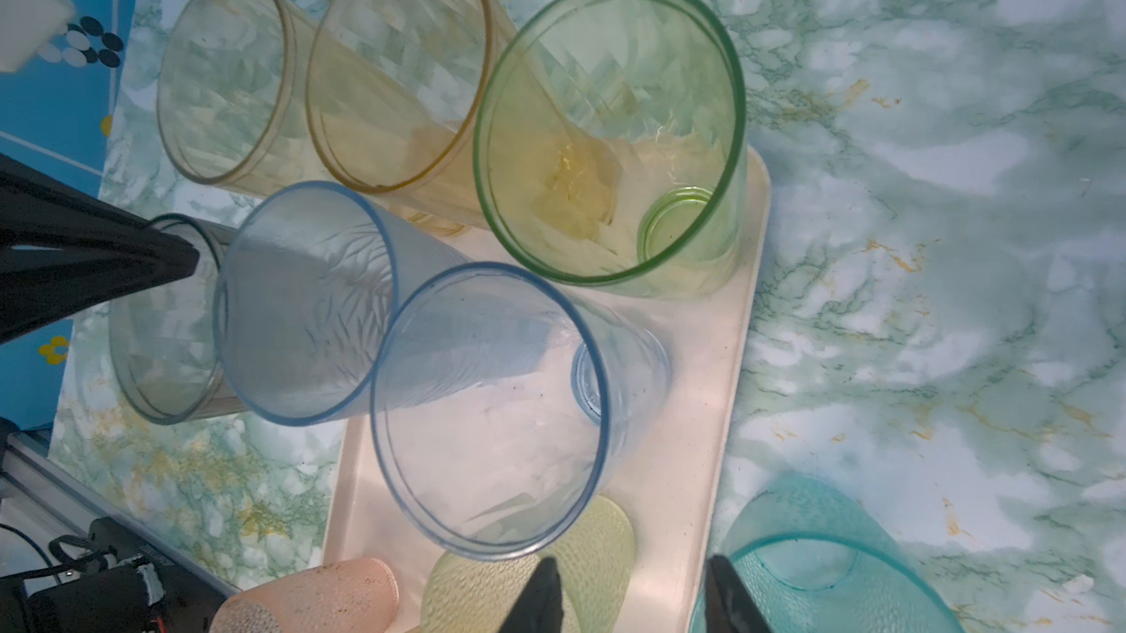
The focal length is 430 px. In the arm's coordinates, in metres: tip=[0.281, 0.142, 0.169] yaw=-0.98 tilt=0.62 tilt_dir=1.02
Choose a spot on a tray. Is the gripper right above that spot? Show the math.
Tray: pixel (662, 487)
Spot straight below the gripper: (702, 458)
Gap right in the picture ~ -0.023 m
Gap up in the picture ~ -0.017 m
Picture right, in the arm's axes = (cos(yaw), sin(yaw)) = (cos(-0.98), sin(-0.98)) = (0.557, -0.830)
Picture up, in the arm's axes = (-sin(yaw), cos(yaw)) = (0.830, 0.557)
Move = gap right * picture right + gap up * picture up = -0.023 * (0.557, -0.830) + (-0.017) * (0.830, 0.557) = (-0.027, 0.010) m
New position = tip + move = (0.281, 0.142) + (-0.027, 0.010) = (0.254, 0.152) m
Distance to move = sqrt((-0.027)**2 + 0.010**2) = 0.029 m
Lined up (within 0.02 m)? 0.029 >= 0.02, so no
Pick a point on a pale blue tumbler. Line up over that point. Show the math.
Pale blue tumbler: pixel (326, 264)
Spot straight below the gripper: (702, 458)
Gap right in the picture ~ -0.140 m
Gap up in the picture ~ 0.084 m
Picture right, in the arm's axes = (cos(yaw), sin(yaw)) = (cos(-0.98), sin(-0.98)) = (0.557, -0.830)
Picture up, in the arm's axes = (-sin(yaw), cos(yaw)) = (0.830, 0.557)
Move = gap right * picture right + gap up * picture up = -0.140 * (0.557, -0.830) + 0.084 * (0.830, 0.557) = (-0.008, 0.163) m
New position = tip + move = (0.281, 0.142) + (-0.008, 0.163) = (0.273, 0.305) m
Distance to move = sqrt((-0.008)**2 + 0.163**2) = 0.163 m
Already lined up (within 0.02 m)? 0.163 >= 0.02, so no
